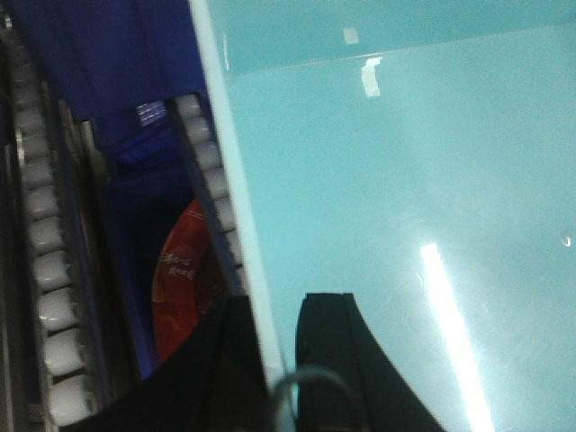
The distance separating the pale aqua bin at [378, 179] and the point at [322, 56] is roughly 7 centimetres.
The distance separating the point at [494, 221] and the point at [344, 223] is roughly 7 centimetres.
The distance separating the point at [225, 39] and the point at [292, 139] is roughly 6 centimetres.
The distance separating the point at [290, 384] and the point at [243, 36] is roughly 16 centimetres.
